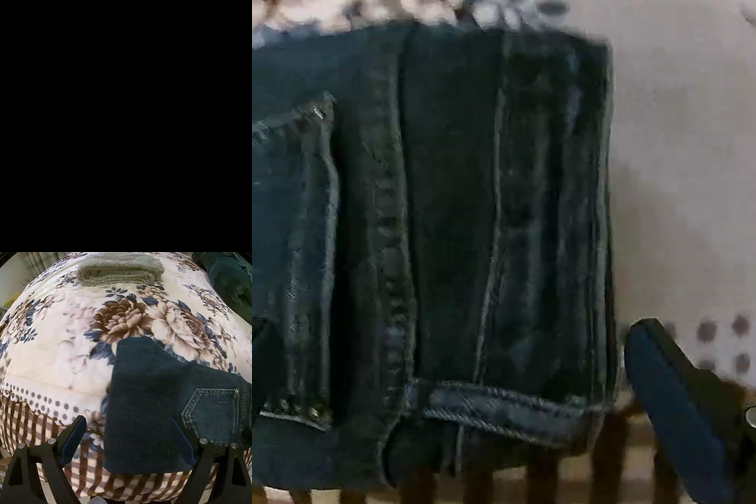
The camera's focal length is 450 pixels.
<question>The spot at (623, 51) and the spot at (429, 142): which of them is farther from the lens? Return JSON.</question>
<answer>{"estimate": "spot at (623, 51)"}</answer>
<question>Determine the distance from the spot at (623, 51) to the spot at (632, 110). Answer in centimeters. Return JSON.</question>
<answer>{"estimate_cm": 2.9}</answer>
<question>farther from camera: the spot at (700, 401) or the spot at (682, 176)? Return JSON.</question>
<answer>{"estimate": "spot at (682, 176)"}</answer>
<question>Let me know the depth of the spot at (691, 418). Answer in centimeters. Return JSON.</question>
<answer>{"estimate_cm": 7.8}</answer>
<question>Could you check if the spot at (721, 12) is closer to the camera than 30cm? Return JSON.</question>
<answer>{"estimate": true}</answer>
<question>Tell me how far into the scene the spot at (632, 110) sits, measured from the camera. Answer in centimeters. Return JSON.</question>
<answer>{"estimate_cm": 18.4}</answer>
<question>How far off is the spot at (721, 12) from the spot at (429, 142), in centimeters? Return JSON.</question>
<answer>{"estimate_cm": 16.9}</answer>
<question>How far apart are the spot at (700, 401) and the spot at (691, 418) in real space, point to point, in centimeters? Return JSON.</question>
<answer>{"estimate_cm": 0.4}</answer>
